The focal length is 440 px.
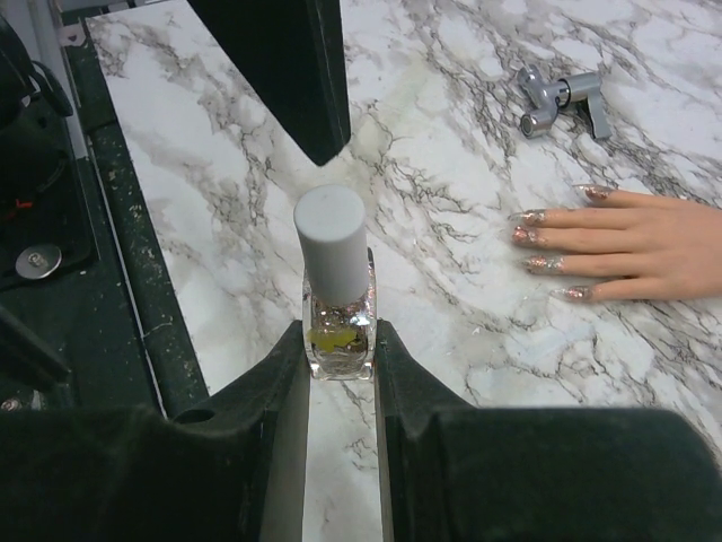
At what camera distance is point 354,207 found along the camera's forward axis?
0.10 meters

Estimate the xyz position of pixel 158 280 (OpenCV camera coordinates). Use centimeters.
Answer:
(-14.7, 0.5, 31.6)

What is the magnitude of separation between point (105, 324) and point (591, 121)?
0.43 m

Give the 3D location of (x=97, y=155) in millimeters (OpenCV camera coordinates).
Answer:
(-227, -101, 373)

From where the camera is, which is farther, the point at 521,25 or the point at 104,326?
the point at 521,25

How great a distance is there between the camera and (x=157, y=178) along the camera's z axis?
0.36 meters

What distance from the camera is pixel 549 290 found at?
0.32 metres

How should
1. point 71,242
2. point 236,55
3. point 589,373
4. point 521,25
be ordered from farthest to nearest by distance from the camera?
point 521,25
point 71,242
point 589,373
point 236,55

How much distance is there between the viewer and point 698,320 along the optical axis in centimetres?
30.9

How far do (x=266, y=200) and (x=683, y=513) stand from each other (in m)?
0.34

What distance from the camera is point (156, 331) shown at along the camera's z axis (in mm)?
297

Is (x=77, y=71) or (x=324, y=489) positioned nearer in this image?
(x=324, y=489)

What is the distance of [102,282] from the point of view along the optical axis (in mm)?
309

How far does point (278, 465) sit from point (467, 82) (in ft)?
1.41

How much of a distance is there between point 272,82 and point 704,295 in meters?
0.33

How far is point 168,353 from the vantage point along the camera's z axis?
0.29 metres

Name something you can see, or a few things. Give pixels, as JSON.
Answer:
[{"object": "small clear nail polish bottle", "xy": [335, 322]}]

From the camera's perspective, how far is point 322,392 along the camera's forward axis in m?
0.28
